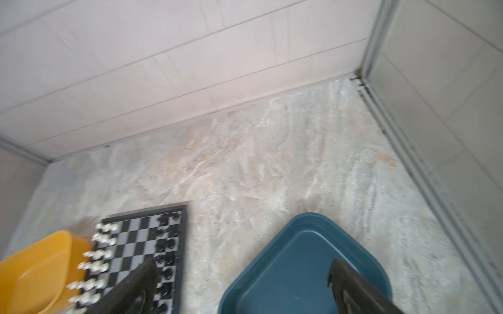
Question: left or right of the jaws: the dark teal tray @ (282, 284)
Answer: Right, that's it.

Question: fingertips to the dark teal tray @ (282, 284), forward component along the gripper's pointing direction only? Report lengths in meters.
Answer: Roughly 0.141 meters ahead of the tips.

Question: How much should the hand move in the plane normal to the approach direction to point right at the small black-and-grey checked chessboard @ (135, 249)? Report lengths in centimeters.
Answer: Move the gripper 24.5 centimeters left and 25.1 centimeters down.

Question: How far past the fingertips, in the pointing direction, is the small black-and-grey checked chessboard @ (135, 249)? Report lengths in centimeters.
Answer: That'd be 22.9 centimeters.

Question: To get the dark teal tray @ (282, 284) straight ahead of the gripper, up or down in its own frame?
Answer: In the end effector's frame, pointing straight at the dark teal tray @ (282, 284) requires the gripper to move down.

